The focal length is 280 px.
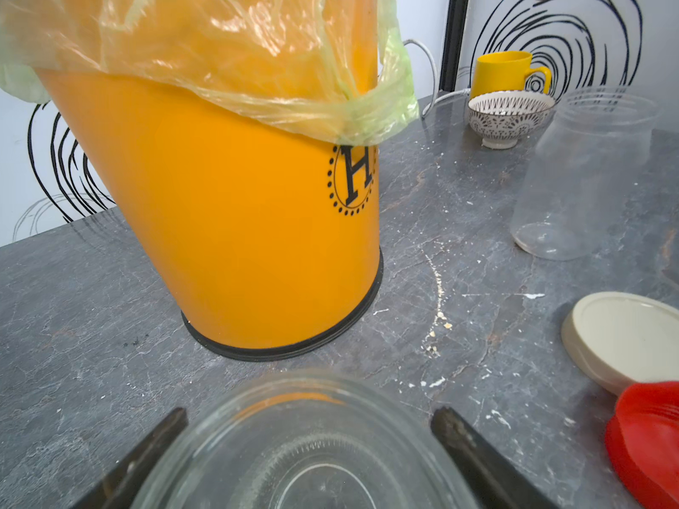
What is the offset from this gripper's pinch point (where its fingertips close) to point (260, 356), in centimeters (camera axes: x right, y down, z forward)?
(-5.9, 3.2, 14.7)

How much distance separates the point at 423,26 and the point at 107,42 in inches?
30.79

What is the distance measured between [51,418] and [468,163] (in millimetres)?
572

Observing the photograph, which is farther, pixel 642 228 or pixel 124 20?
pixel 642 228

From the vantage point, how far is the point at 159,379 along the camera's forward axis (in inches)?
9.28

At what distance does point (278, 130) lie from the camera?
0.462 feet

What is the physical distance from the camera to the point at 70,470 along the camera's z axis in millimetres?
188

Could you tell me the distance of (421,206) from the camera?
0.40 metres

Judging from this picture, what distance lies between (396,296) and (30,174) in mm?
635

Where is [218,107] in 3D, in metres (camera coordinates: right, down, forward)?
(-0.056, -0.063, 0.125)

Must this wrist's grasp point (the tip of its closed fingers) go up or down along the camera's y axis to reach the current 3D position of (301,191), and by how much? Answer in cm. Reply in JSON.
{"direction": "up", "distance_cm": 8.6}

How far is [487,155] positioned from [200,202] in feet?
1.54

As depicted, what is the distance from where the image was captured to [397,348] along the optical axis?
0.800 feet

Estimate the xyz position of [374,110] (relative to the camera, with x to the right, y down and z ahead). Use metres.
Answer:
(0.018, -0.074, 0.159)

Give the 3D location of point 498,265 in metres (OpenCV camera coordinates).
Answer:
(0.157, 0.010, 0.306)

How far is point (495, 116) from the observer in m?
0.44

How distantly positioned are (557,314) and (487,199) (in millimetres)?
174

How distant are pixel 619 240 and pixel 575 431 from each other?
0.702ft

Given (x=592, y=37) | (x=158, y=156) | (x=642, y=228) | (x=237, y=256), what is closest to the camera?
(x=158, y=156)

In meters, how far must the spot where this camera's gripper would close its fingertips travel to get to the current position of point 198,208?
0.12

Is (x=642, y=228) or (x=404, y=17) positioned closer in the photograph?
(x=642, y=228)

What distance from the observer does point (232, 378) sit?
23.3 cm

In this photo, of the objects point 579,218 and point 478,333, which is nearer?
point 478,333

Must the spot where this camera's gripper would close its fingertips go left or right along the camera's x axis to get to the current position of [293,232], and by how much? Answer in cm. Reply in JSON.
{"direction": "left", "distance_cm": 2.0}

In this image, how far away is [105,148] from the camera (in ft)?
0.45

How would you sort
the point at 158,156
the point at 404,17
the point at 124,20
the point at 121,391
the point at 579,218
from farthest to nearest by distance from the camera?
the point at 404,17, the point at 579,218, the point at 121,391, the point at 158,156, the point at 124,20

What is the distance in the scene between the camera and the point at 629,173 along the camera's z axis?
0.810 ft
